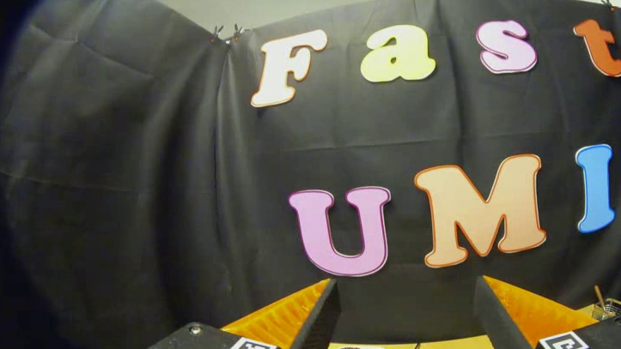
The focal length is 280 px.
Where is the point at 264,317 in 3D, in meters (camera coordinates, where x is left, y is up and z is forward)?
(0.027, -0.074, 0.111)

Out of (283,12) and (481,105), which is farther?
(283,12)

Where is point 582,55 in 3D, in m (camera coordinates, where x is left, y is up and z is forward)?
(-0.769, 0.413, 0.430)

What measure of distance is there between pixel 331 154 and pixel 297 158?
0.346ft

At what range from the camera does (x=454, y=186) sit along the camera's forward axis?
23.24 inches

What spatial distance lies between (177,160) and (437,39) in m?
0.888

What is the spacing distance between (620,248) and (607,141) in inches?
15.34

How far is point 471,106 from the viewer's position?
59.2 cm

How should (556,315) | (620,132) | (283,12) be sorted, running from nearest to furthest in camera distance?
(556,315) < (620,132) < (283,12)

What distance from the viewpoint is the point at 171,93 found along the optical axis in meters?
0.783

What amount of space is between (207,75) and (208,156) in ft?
1.115

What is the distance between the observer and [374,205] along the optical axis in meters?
0.678

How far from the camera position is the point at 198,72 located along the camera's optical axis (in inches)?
35.20

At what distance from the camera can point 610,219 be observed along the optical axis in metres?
0.408

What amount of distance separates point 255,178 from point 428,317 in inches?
27.16

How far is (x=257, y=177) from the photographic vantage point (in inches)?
33.63

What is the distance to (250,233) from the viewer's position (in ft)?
2.807

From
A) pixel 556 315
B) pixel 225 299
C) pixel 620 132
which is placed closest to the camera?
pixel 556 315

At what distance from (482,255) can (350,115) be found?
0.558 metres

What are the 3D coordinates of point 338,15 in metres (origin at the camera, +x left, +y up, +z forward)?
(-0.054, 0.635, 0.822)

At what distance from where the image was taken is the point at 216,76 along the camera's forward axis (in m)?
0.967

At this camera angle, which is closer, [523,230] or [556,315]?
[556,315]

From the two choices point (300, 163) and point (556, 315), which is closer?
point (556, 315)
